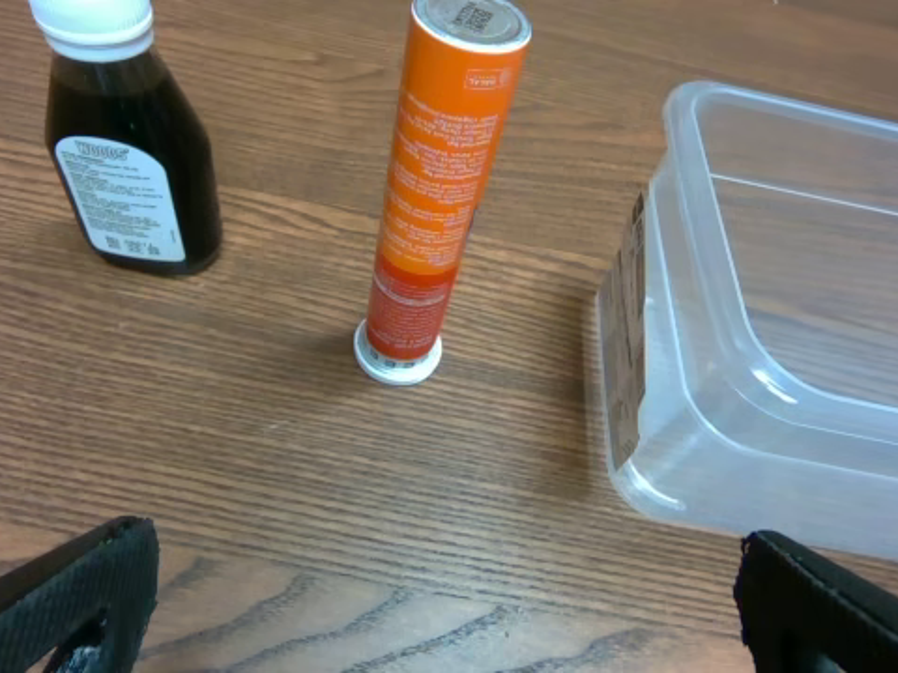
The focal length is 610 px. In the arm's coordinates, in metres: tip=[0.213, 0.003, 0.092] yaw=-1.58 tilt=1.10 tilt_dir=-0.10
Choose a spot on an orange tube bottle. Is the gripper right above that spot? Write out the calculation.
Orange tube bottle: at (470, 34)
Where the gripper would land: (372, 658)
Offset right in the image ≈ -0.001 m
Offset up in the image ≈ 0.099 m
Image right, in the arm's axes = (cos(yaw), sin(yaw)) = (cos(-1.58), sin(-1.58)) = (-0.009, -1.000)
Image up, in the arm's axes = (-sin(yaw), cos(yaw)) = (1.000, -0.009)
Move = offset right * image right + offset up * image up = -0.001 * (-0.009, -1.000) + 0.099 * (1.000, -0.009) = (0.099, 0.000) m
New position = tip + move = (0.213, 0.003) + (0.099, 0.000) = (0.312, 0.003) m
Distance to move = sqrt(0.099^2 + 0.000^2) = 0.099 m
Lined up (within 0.02 m)? 0.099 >= 0.02, so no
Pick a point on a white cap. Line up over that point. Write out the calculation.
White cap: at (96, 28)
Where the gripper would land: (372, 658)
Offset right in the image ≈ -0.096 m
Offset up in the image ≈ 0.133 m
Image right, in the arm's axes = (cos(yaw), sin(yaw)) = (cos(-1.58), sin(-1.58)) = (-0.009, -1.000)
Image up, in the arm's axes = (-sin(yaw), cos(yaw)) = (1.000, -0.009)
Move = offset right * image right + offset up * image up = -0.096 * (-0.009, -1.000) + 0.133 * (1.000, -0.009) = (0.134, 0.095) m
New position = tip + move = (0.213, 0.003) + (0.134, 0.095) = (0.347, 0.098) m
Distance to move = sqrt(0.134^2 + 0.095^2) = 0.164 m
Lined up before the move (within 0.02 m)? 0.164 >= 0.02, so no
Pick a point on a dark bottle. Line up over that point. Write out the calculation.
Dark bottle: at (126, 137)
Where the gripper would land: (372, 658)
Offset right in the image ≈ -0.094 m
Offset up in the image ≈ 0.131 m
Image right, in the arm's axes = (cos(yaw), sin(yaw)) = (cos(-1.58), sin(-1.58)) = (-0.009, -1.000)
Image up, in the arm's axes = (-sin(yaw), cos(yaw)) = (1.000, -0.009)
Move = offset right * image right + offset up * image up = -0.094 * (-0.009, -1.000) + 0.131 * (1.000, -0.009) = (0.132, 0.093) m
New position = tip + move = (0.213, 0.003) + (0.132, 0.093) = (0.345, 0.096) m
Distance to move = sqrt(0.132^2 + 0.093^2) = 0.161 m
Lined up before the move (within 0.02 m)? 0.161 >= 0.02, so no
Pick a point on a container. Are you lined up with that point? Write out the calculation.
Container: at (837, 417)
Where the gripper would land: (372, 658)
Offset right in the image ≈ 0.098 m
Offset up in the image ≈ 0.041 m
Image right, in the arm's axes = (cos(yaw), sin(yaw)) = (cos(-1.58), sin(-1.58)) = (-0.009, -1.000)
Image up, in the arm's axes = (-sin(yaw), cos(yaw)) = (1.000, -0.009)
Move = offset right * image right + offset up * image up = 0.098 * (-0.009, -1.000) + 0.041 * (1.000, -0.009) = (0.040, -0.098) m
New position = tip + move = (0.213, 0.003) + (0.040, -0.098) = (0.253, -0.095) m
Distance to move = sqrt(0.040^2 + (-0.098)^2) = 0.106 m
Lined up (within 0.02 m)? 0.106 >= 0.02, so no
